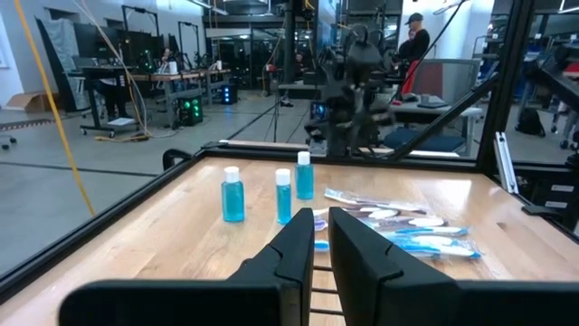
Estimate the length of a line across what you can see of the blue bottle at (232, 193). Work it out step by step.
Physical size ≈ 9.3 cm
Edges: (232, 167), (232, 222)
Size in the image = 222 - 167 = 55 px
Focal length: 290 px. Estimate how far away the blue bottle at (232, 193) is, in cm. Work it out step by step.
Distance from the camera = focal length × physical size / size in the image = 290 × 9.3 / 55 = 49.0 cm
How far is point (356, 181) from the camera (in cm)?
65.6
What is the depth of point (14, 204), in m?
2.363
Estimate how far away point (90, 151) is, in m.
3.656
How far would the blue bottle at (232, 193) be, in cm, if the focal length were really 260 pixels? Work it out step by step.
Distance from the camera = focal length × physical size / size in the image = 260 × 9.3 / 55 = 44.0 cm
